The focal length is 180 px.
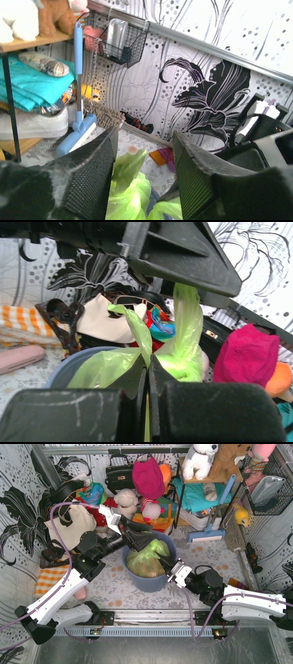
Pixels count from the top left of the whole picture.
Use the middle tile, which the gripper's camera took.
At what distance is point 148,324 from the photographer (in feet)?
2.480

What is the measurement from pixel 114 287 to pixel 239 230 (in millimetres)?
575

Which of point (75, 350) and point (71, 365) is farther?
point (75, 350)

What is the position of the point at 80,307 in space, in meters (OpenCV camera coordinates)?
(-0.267, -0.106, 0.708)

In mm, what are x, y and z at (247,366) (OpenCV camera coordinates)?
(302, 96, 528)

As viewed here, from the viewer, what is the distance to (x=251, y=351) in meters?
0.516

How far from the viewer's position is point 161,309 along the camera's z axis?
0.819m

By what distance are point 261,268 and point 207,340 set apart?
1.071 ft

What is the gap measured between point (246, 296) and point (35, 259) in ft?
2.534

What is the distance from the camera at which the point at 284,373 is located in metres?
0.525

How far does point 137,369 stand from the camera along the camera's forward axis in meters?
0.104

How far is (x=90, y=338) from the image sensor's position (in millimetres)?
687

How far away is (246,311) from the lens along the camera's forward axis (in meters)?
0.642

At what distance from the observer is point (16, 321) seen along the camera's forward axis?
0.556 m

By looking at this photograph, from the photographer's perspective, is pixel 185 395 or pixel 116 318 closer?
pixel 185 395

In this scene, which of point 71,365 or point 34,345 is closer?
point 71,365

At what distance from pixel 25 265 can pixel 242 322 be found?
31.23 inches

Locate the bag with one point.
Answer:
[183,360]
